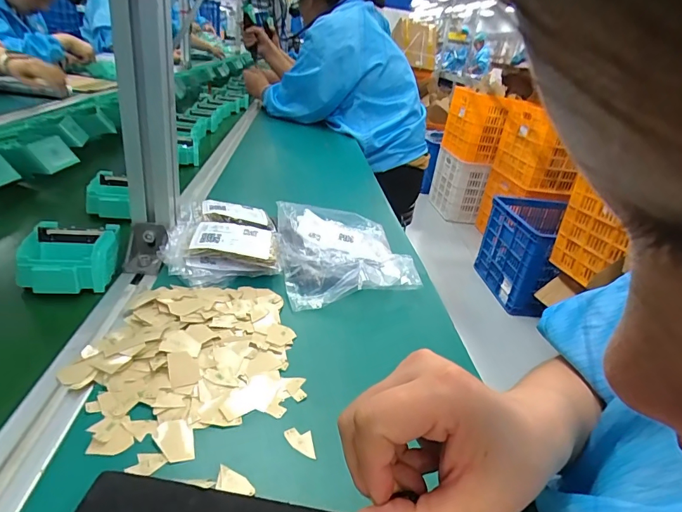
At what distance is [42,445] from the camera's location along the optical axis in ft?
0.82

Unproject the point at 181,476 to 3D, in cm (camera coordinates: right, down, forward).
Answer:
(-9.4, 13.0, 24.7)

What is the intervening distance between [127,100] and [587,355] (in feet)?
1.64

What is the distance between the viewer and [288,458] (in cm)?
26.9

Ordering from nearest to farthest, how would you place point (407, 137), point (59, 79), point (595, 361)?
point (595, 361) → point (59, 79) → point (407, 137)

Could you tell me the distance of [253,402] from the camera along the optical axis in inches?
11.85

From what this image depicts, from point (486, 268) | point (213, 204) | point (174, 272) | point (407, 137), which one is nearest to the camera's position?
point (174, 272)

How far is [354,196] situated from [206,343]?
899mm

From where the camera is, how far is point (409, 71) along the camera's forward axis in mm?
1227

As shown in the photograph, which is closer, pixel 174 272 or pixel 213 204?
pixel 174 272

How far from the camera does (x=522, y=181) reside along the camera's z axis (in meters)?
2.20

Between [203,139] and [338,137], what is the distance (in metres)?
0.37

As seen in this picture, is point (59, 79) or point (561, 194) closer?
point (59, 79)

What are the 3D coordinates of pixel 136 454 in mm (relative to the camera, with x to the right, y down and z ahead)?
(-124, 121, 254)

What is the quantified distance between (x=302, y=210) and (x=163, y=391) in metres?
0.30

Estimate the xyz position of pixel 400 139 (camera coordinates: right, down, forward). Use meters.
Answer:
(0.174, -0.344, 1.228)

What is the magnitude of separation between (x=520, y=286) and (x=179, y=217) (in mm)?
1579

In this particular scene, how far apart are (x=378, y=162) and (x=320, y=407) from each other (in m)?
1.00

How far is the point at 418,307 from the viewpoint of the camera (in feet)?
1.42

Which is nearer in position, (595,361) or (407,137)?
(595,361)

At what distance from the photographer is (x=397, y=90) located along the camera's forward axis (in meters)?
1.22

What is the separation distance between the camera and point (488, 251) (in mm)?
2017

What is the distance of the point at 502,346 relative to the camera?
242.8 cm
